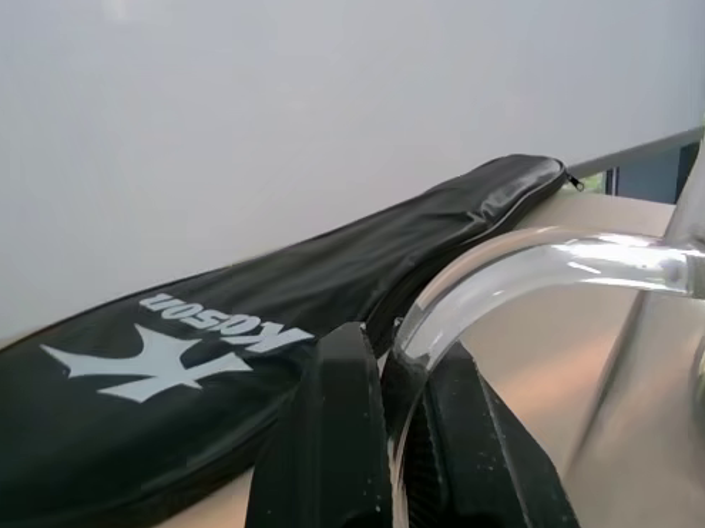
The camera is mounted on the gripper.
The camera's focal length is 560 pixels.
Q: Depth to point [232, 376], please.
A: Roughly 30.2 centimetres from the viewpoint.
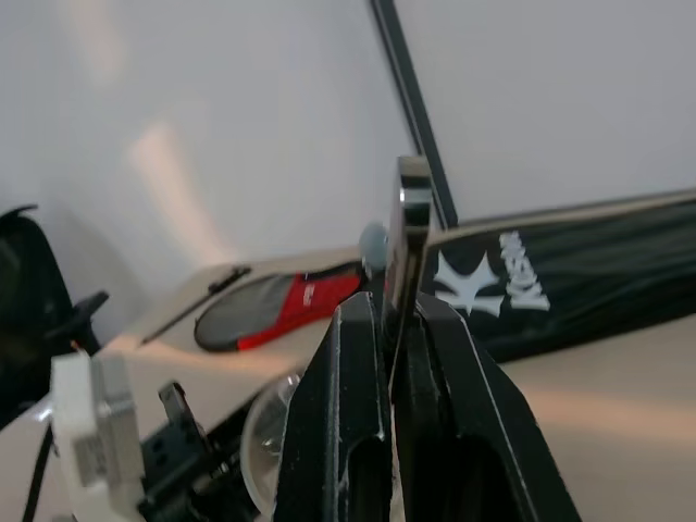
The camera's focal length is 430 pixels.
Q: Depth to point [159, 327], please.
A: Roughly 75.3 centimetres from the viewpoint.
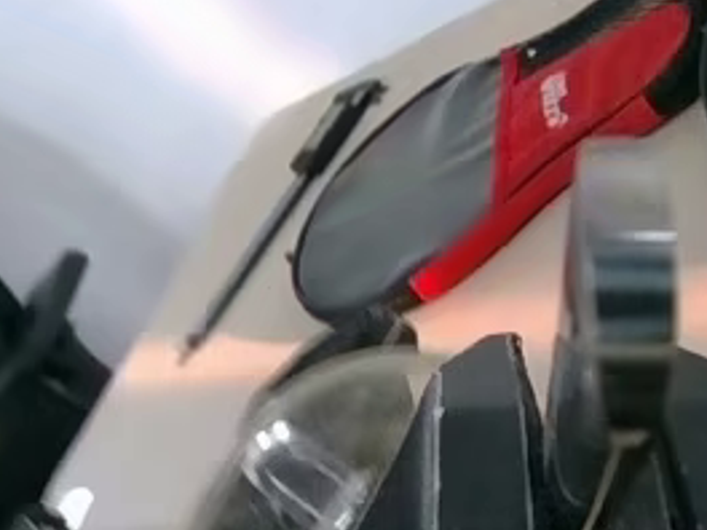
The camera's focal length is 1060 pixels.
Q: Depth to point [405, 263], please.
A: Roughly 53.3 centimetres from the viewpoint.
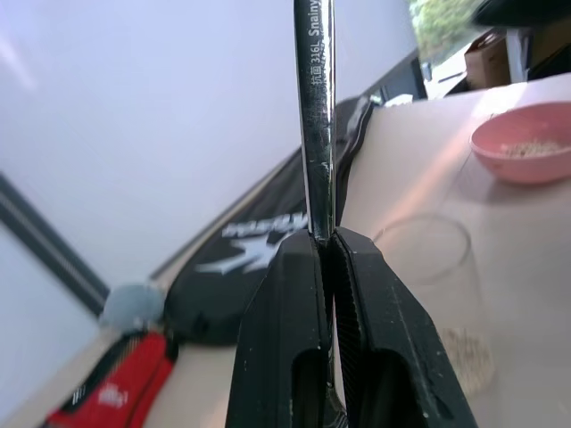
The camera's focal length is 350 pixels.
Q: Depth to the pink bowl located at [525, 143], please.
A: Roughly 43.4 centimetres from the viewpoint.
